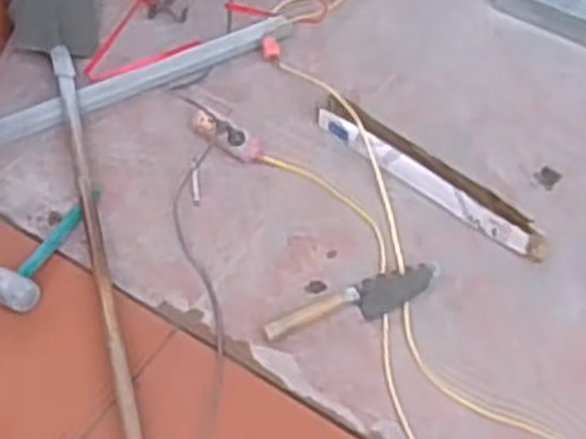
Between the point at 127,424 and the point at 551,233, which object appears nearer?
the point at 127,424

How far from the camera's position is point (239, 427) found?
155.5cm

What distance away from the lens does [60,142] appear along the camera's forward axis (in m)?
1.94

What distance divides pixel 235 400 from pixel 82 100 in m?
0.78

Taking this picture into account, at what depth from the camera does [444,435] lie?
156.6 centimetres

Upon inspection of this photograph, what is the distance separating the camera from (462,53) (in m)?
2.27

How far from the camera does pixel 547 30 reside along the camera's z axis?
2.27 m

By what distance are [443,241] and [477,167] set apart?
0.26 meters

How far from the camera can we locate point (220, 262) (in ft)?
5.86

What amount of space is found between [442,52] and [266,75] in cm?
45.1

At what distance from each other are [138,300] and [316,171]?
1.536 feet

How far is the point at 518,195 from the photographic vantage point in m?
1.93

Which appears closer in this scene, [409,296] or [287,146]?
[409,296]

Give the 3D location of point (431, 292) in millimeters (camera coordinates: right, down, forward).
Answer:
(261, 139, 1812)

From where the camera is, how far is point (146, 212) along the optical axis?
6.128 ft

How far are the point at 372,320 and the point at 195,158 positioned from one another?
20.22 inches

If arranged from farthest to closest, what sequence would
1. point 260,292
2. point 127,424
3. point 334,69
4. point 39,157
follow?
point 334,69, point 39,157, point 260,292, point 127,424

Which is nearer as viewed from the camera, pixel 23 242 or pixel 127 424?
pixel 127 424

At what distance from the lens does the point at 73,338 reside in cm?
161.5

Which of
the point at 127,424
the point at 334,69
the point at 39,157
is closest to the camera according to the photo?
the point at 127,424

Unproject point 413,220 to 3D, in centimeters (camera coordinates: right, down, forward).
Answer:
(23.3, 0.0, 184.3)

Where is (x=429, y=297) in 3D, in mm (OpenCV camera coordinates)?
(258, 148, 1810)

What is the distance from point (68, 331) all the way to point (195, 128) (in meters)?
0.55
